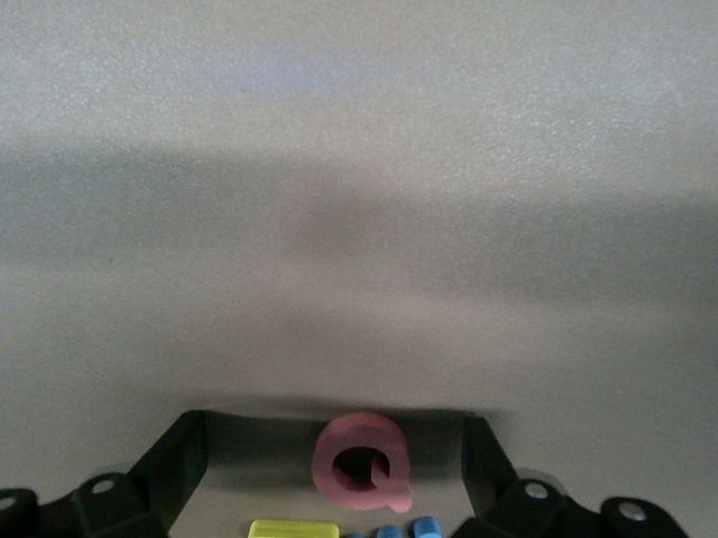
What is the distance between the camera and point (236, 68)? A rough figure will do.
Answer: 118 mm.
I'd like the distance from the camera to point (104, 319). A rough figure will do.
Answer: 135 mm.
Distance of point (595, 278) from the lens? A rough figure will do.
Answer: 133 mm.
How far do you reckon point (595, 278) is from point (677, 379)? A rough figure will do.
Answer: 47 mm.
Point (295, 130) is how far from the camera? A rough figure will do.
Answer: 122 mm.
